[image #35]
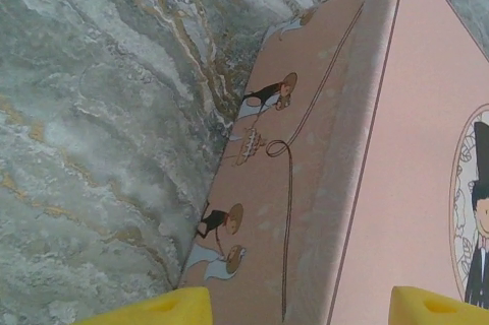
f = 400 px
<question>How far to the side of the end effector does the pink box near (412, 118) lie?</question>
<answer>right 1.6 inches</answer>
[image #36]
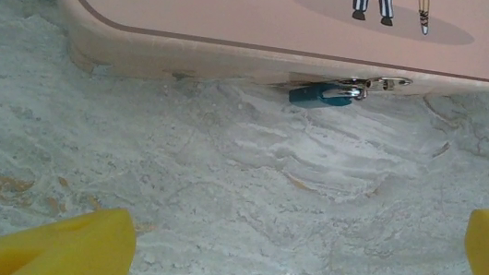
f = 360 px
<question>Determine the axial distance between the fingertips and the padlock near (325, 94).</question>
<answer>3.7 inches</answer>
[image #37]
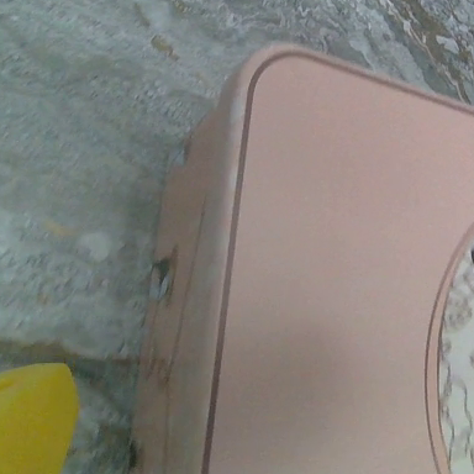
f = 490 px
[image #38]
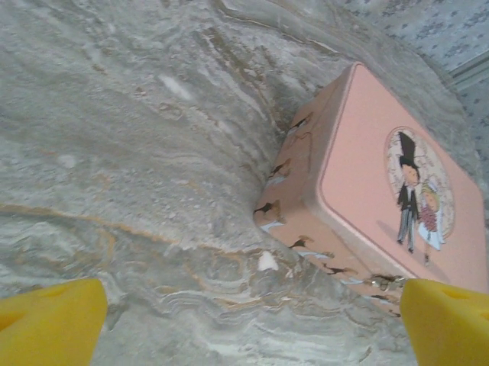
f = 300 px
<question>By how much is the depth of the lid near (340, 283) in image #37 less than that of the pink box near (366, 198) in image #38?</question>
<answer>4.7 inches</answer>
